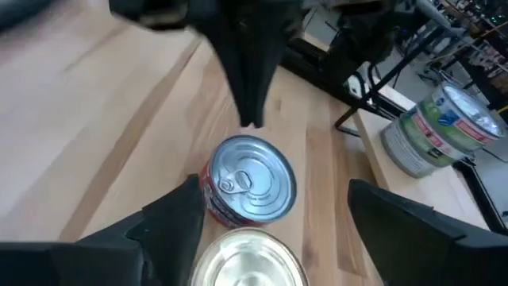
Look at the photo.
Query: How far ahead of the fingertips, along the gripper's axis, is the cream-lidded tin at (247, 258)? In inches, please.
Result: Around 1.6 in
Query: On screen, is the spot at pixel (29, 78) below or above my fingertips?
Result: Above
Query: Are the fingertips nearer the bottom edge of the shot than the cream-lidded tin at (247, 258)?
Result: No
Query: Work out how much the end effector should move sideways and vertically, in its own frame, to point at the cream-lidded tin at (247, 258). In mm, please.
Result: Left 17 mm, down 77 mm
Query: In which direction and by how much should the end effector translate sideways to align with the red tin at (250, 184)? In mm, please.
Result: Left 16 mm
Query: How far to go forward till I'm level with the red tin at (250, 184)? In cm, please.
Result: Around 9.7 cm
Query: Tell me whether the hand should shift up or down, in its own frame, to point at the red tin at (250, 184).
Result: Down
